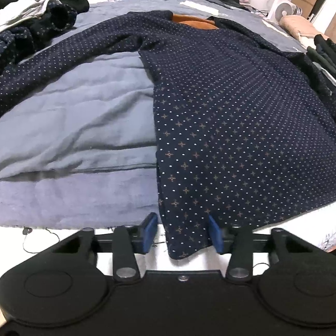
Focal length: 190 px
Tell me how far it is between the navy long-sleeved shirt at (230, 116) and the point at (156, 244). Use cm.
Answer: About 16.1 cm.
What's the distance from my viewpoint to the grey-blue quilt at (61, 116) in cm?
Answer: About 19.2 cm.
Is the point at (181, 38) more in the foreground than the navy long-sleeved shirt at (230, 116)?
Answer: No.
